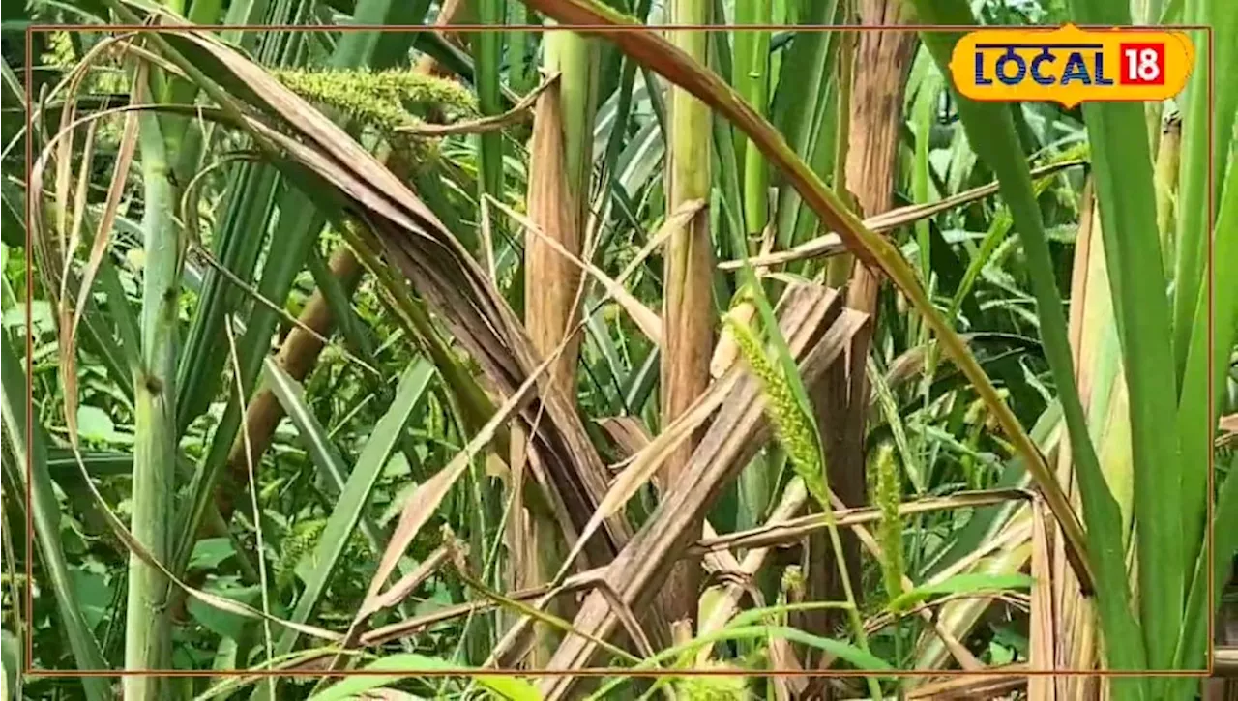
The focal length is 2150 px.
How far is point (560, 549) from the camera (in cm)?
146.8
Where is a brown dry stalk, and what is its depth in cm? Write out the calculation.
Location: (547, 334)
Edges: (538, 665), (557, 80)
Apparent size = √((557 - 538)² + (665 - 80)²) = 585 px
Physical size ≈ 40.0 cm
Depth = focal length × physical size / apparent size = 2150 × 40.0 / 585 = 147.0 cm
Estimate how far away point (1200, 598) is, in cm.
122.3
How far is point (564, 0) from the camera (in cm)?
111.8
